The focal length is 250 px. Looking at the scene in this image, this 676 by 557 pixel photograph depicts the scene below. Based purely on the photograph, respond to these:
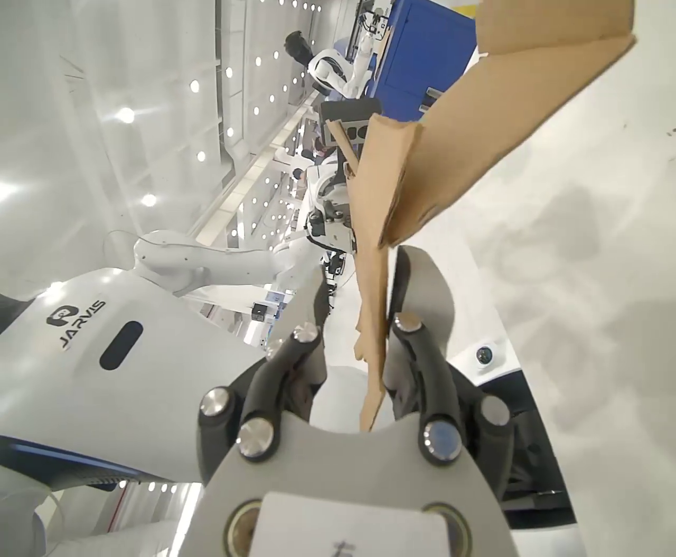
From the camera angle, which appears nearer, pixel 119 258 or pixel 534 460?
pixel 534 460

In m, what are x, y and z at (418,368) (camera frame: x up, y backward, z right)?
(-0.031, -0.073, 0.020)

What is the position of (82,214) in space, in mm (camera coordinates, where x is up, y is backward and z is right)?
(667, -3141, -3726)

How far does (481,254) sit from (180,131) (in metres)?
5.581

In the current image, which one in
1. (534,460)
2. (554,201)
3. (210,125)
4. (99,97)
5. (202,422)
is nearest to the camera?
(202,422)

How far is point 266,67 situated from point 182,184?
3446 mm

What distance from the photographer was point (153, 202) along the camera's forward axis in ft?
13.686

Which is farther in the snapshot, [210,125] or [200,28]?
[210,125]

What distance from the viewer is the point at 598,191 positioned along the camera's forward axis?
0.207 meters

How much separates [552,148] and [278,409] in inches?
13.57

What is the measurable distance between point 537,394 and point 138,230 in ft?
17.702

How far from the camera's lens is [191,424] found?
0.317 metres

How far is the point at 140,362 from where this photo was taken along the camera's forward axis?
1.018 feet

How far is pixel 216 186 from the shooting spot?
18.118 ft

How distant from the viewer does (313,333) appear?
0.089 m

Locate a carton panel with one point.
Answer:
(372, 296)

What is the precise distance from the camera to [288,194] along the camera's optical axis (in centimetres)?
643.0

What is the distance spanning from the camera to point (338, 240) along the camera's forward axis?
0.286 metres
